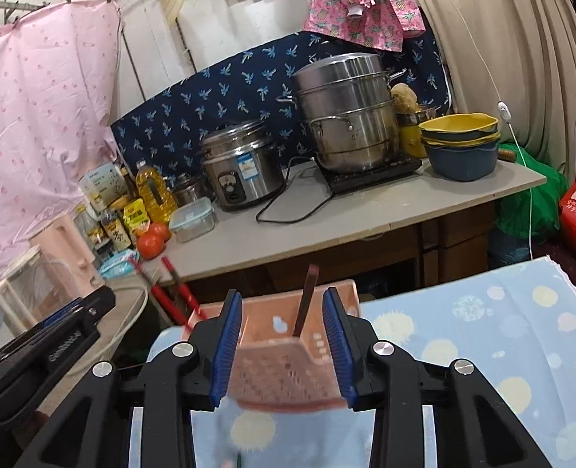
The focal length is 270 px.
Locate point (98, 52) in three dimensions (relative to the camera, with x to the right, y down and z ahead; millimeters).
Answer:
(-849, -818, 812)

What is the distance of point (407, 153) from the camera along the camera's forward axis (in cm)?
84.5

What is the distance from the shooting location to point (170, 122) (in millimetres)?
1041

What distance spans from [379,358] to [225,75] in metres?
1.121

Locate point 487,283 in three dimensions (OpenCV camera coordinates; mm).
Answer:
(322, 81, 354)

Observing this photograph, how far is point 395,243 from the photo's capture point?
2.349 ft

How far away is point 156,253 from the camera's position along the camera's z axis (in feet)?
2.599

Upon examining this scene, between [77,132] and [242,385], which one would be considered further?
[77,132]

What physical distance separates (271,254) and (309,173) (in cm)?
51.9

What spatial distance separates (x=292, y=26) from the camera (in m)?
0.928

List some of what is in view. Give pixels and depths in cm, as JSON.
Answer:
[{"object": "dark brown chopstick", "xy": [307, 302], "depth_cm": 21.9}]

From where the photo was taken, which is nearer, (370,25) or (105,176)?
(370,25)

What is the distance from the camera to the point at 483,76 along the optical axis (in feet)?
2.394

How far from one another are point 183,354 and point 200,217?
76.6 cm

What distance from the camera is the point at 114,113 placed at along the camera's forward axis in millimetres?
1059

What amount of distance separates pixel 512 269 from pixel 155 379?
0.508 metres

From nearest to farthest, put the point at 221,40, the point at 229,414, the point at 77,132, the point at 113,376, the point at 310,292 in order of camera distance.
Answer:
1. the point at 113,376
2. the point at 310,292
3. the point at 229,414
4. the point at 77,132
5. the point at 221,40

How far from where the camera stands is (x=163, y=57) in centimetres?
98.2
